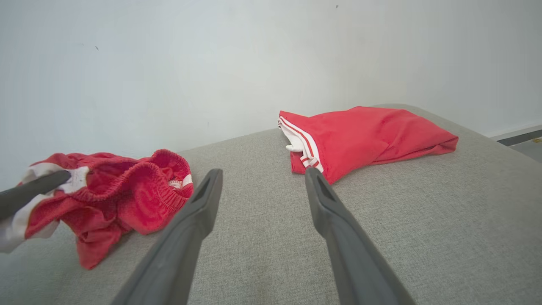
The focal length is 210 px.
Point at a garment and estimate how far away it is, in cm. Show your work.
Location: (347, 140)
Edges: (287, 148), (457, 138)
Size in pixels = sqrt((457 - 287)**2 + (148 - 138)**2) = 170 px
True size ~ 21.1 cm
Distance = focal length * true size / size in pixels = 210 * 21.1 / 170 = 26.1 cm
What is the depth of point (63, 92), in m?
0.50
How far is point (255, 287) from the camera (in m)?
0.17
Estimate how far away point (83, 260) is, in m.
0.21
